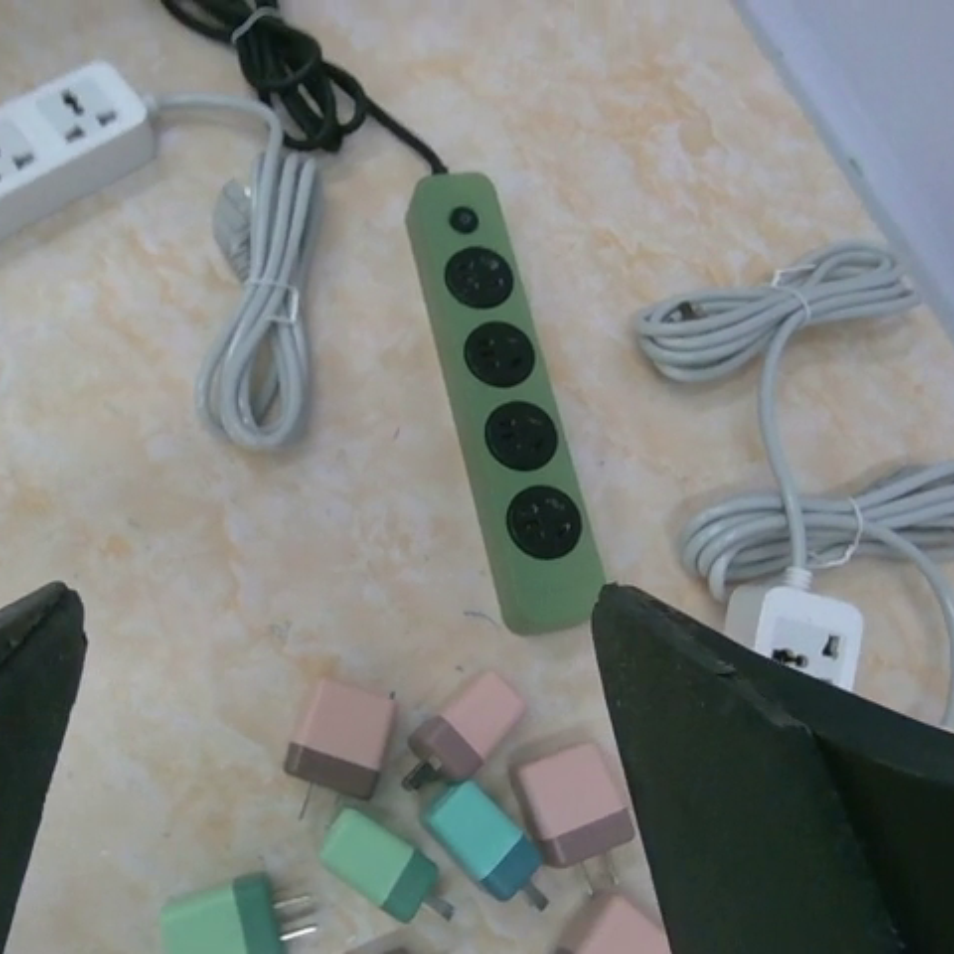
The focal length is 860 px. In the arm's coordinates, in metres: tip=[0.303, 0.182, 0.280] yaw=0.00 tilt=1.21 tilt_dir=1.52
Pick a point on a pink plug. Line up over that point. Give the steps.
Pink plug: at (458, 736)
Where the gripper would land: (273, 718)
Error right in the picture ≈ 0.076 m
Error up in the picture ≈ -0.010 m
Picture right, in the arm's axes = (cos(yaw), sin(yaw)) = (cos(0.00), sin(0.00)) = (1.000, 0.000)
Picture up, in the arm's axes = (-sin(yaw), cos(yaw)) = (0.000, 1.000)
Move = error right × picture right + error up × picture up = 0.076 × (1.000, 0.000) + (-0.010) × (0.000, 1.000) = (0.076, -0.010) m
New position = tip + move = (0.303, 0.182) + (0.076, -0.010) = (0.379, 0.172) m
Distance to move = √(0.076² + (-0.010)²) = 0.077 m
Lined up already (within 0.02 m)? 0.077 ≥ 0.02, so no
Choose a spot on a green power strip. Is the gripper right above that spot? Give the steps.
Green power strip: at (527, 501)
Where the gripper would land: (273, 718)
Error right in the picture ≈ 0.116 m
Error up in the picture ≈ 0.100 m
Picture right, in the arm's axes = (cos(yaw), sin(yaw)) = (cos(0.00), sin(0.00)) = (1.000, 0.000)
Picture up, in the arm's axes = (-sin(yaw), cos(yaw)) = (0.000, 1.000)
Move = error right × picture right + error up × picture up = 0.116 × (1.000, 0.000) + 0.100 × (0.000, 1.000) = (0.116, 0.100) m
New position = tip + move = (0.303, 0.182) + (0.116, 0.100) = (0.419, 0.282) m
Distance to move = √(0.116² + 0.100²) = 0.153 m
Lined up (within 0.02 m)? 0.153 ≥ 0.02, so no
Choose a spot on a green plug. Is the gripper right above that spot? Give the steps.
Green plug: at (376, 863)
Where the gripper would land: (273, 718)
Error right in the picture ≈ 0.041 m
Error up in the picture ≈ -0.060 m
Picture right, in the arm's axes = (cos(yaw), sin(yaw)) = (cos(0.00), sin(0.00)) = (1.000, 0.000)
Picture up, in the arm's axes = (-sin(yaw), cos(yaw)) = (0.000, 1.000)
Move = error right × picture right + error up × picture up = 0.041 × (1.000, 0.000) + (-0.060) × (0.000, 1.000) = (0.041, -0.060) m
New position = tip + move = (0.303, 0.182) + (0.041, -0.060) = (0.344, 0.122) m
Distance to move = √(0.041² + (-0.060)²) = 0.073 m
Lined up (within 0.02 m)? 0.073 ≥ 0.02, so no
